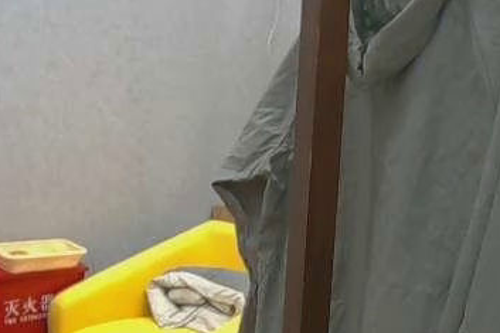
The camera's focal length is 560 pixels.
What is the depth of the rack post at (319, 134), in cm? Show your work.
True size ≈ 4.6 cm
Endpoints: (295, 133), (340, 136)
Size in pixels = √((340 - 295)² + (136 - 133)²) = 45 px
Distance = focal length × true size / size in pixels = 560 × 4.6 / 45 = 57.2 cm
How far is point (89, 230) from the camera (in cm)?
223.7
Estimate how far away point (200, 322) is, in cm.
185.8
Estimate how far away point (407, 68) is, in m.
0.51
